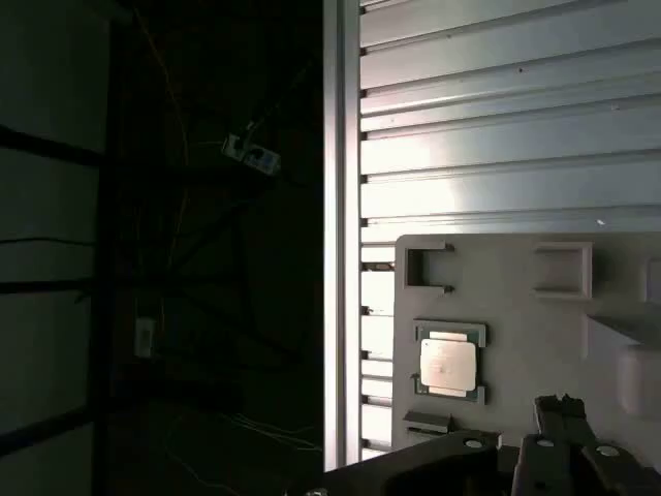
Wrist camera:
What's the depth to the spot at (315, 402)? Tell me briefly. Maybe 118.4cm.
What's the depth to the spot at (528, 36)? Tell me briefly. Maybe 29.9cm.
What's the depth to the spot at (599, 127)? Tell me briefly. Maybe 28.4cm.
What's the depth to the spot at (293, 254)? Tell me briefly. Maybe 121.0cm.
